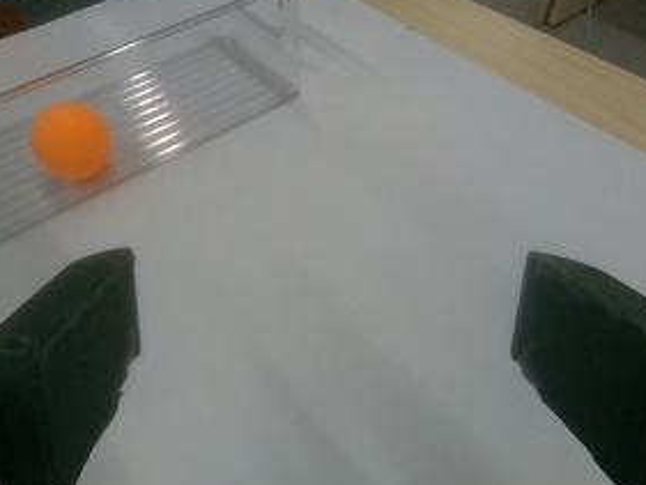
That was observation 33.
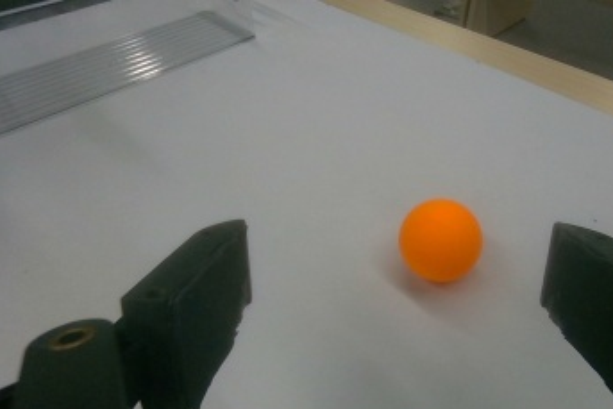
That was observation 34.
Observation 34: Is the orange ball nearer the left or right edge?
right

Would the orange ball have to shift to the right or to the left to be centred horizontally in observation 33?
right

